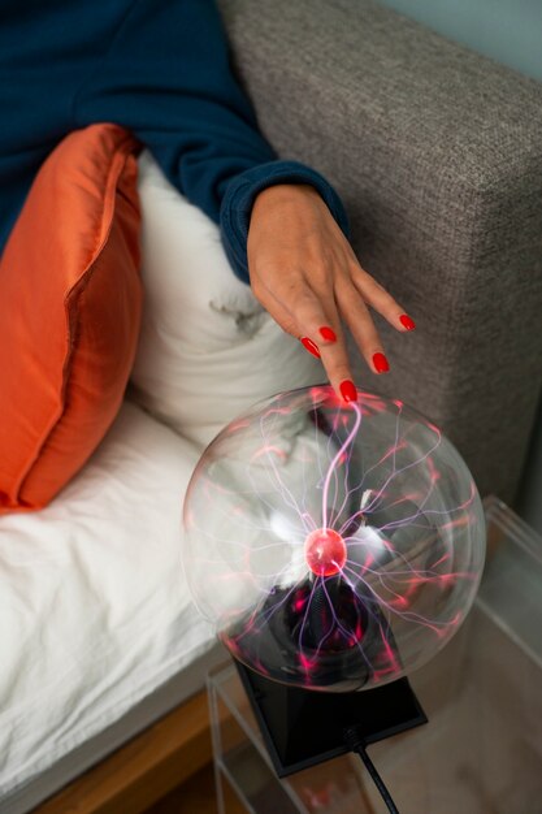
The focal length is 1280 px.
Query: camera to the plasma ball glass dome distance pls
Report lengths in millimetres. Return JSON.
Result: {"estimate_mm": 817}
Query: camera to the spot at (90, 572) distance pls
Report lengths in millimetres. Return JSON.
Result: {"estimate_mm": 1027}
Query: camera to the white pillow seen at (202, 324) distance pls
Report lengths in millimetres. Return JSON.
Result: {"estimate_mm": 1074}
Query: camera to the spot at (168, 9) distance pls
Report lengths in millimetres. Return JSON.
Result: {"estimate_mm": 1160}
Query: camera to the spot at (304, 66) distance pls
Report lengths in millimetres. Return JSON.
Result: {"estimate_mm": 1081}
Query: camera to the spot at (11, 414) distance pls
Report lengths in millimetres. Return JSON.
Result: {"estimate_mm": 1028}
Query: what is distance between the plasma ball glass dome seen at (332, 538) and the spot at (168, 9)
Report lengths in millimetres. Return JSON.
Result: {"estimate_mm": 578}
